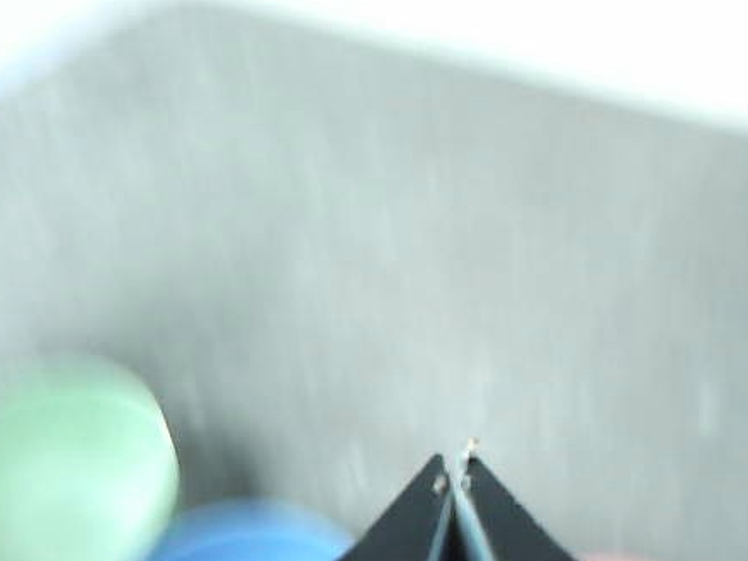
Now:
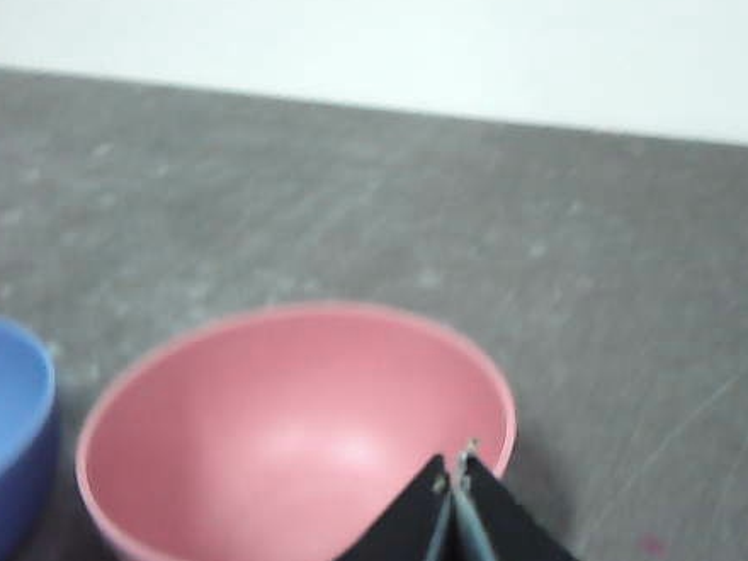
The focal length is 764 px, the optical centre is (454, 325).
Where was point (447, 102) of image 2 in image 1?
[735, 99]
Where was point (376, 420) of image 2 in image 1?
out of view
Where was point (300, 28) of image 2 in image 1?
[579, 3]
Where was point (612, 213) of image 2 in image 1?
out of view
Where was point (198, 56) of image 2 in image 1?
[464, 22]
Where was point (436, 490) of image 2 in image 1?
on the gripper
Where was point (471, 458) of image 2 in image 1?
on the gripper
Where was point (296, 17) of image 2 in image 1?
out of view
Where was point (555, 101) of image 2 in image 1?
out of view
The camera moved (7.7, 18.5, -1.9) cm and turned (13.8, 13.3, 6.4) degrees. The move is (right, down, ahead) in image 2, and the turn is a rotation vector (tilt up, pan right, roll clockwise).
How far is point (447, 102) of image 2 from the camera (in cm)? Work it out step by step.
In image 1: (735, 99)
Lens distortion: small
Without the rotation = (735, 99) rotated by (-13.8, -13.3, -6.4) degrees = (524, 279)
Parallax in y = 279 - 102 = 177 px
Pixels from centre = 279 - 325 = -46 px
Depth = (focal length * move down - pixels from centre * move ahead) / parallax = (764 * 18.5 - (-46) * (-1.9)) / 177 = (14134 - 87.4) / 177 = 14046.6 / 177 = 79.4 cm
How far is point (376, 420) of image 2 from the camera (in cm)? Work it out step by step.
In image 1: out of view, so can't triangulate
Estimated depth ≈ 34.4 cm
